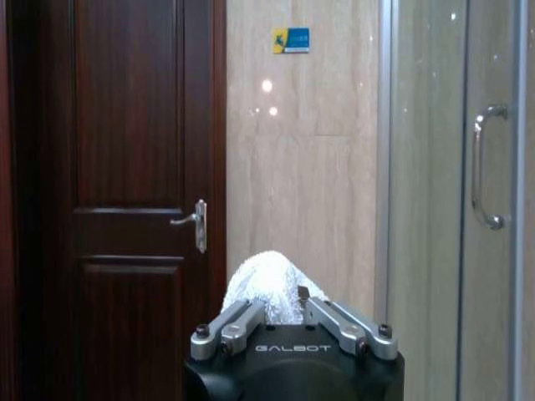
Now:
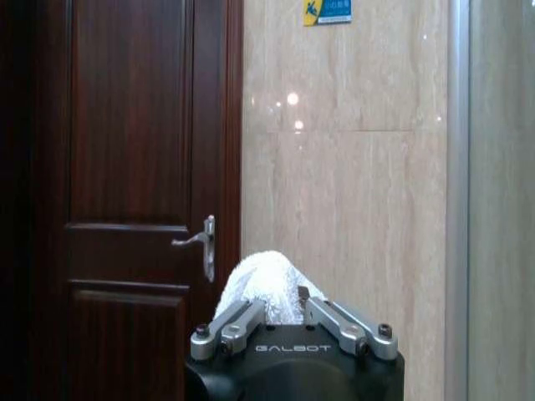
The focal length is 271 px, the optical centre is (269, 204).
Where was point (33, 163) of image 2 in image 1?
[43, 157]
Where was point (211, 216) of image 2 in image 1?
[201, 200]
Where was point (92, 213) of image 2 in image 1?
[98, 199]
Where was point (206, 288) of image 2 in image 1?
[197, 258]
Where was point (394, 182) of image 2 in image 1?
[340, 174]
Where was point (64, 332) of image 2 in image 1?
[76, 300]
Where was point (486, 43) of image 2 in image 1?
[402, 75]
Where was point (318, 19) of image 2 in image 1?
[285, 49]
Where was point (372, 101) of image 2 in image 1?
[324, 113]
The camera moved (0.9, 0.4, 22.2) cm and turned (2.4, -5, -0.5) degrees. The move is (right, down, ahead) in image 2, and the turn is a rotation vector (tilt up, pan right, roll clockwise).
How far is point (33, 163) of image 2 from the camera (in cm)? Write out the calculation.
Same point in image 1: (43, 157)
Lens distortion: small, but non-square pixels can throw off triangulation
Depth by eye ~ 90.3 cm
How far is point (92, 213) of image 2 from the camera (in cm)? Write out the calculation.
Same point in image 1: (98, 199)
Lens distortion: small
Corrected for the turn = (98, 199) rotated by (-2.4, 5, 0.5) degrees = (129, 209)
Parallax in x = 129 - 92 = 37 px
Pixels from centre = 129 - 269 = -140 px
Depth = (focal length * move right - pixels from centre * move ahead) / parallax = (271 * 0.9 - (-140) * 22.2) / 37 = (243.9 - (-3108)) / 37 = 3351.9 / 37 = 90.6 cm
